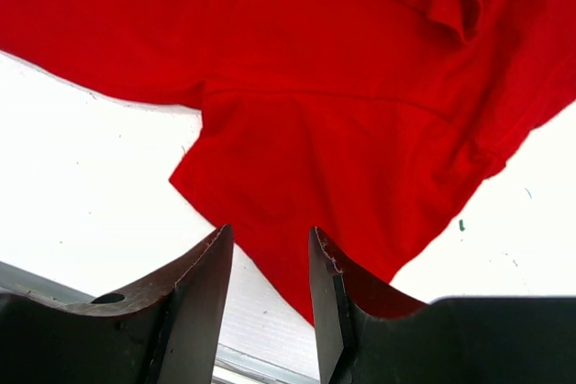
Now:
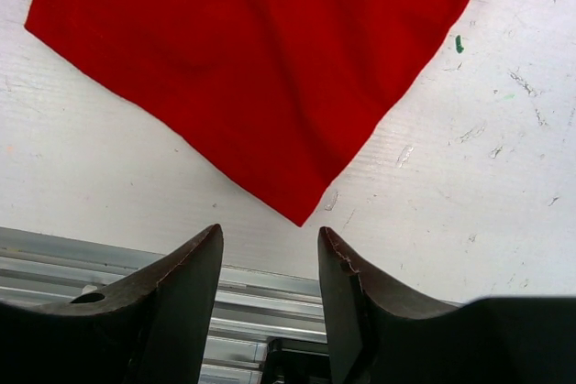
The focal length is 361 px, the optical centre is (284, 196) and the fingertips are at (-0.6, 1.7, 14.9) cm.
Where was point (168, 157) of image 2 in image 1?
[238, 271]
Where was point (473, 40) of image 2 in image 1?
[472, 225]
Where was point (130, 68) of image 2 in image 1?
[227, 211]
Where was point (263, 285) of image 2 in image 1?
[290, 382]
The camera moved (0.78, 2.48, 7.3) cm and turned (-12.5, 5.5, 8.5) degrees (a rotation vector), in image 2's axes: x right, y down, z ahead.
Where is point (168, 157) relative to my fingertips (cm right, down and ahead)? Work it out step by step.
In image 1: (238, 271)
Lens distortion: small
Without the rotation = (238, 271) rotated by (12.5, -5.5, -8.5) degrees = (210, 200)
Disparity in y = 200 − 157 = 43 px
Pixels from centre = 200 − 196 = 4 px
Depth = (focal length × move down − pixels from centre × move ahead) / disparity = (361 × 2.48 − 4 × 7.3) / 43 = (895.28 − 29.2) / 43 = 866.08 / 43 = 20.1 cm
Right of the camera = (x − centre x) × depth / focal length = (168 − 284) × 20.1 / 361 = -6.5 cm
Down from the camera = (y − centre y) × depth / focal length = (157 − 196) × 20.1 / 361 = -2.2 cm
Offset = (right, down, depth) − fingertips = (-6.5, -2.2, 20.1) − (-0.6, 1.7, 14.9) = (-5.9, -3.9, 5.2) cm
Between the fingers? no
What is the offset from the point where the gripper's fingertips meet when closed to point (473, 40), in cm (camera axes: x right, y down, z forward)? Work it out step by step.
In image 1: (472, 225)
Lens distortion: small
Without the rotation = (472, 225) rotated by (12.5, -5.5, -8.5) degrees = (429, 122)
Disparity in y = 122 − 40 = 82 px
Pixels from centre = 122 − 196 = -74 px
Depth = (focal length × move down − pixels from centre × move ahead) / disparity = (361 × 2.48 − (-74) × 7.3) / 82 = (895.28 − (-540.2)) / 82 = 1435.48 / 82 = 17.5 cm
Right of the camera ≈ 9.3 cm
Down from the camera ≈ -7.7 cm
Offset = (right, down, depth) − fingertips = (9.3, -7.7, 17.5) − (-0.6, 1.7, 14.9) = (9.9, -9.4, 2.6) cm
Between the fingers? no
